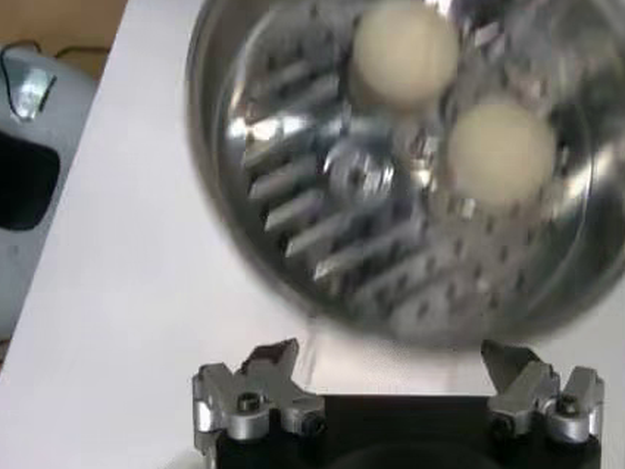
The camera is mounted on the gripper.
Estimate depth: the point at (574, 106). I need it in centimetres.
33.9 cm, roughly.
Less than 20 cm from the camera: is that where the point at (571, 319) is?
No.
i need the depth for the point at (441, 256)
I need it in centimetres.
33.2 cm, roughly.
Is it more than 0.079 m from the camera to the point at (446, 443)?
Yes.
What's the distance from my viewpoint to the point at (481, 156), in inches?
Around 12.3 in.
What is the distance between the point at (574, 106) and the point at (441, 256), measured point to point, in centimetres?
roughly 15.2 cm
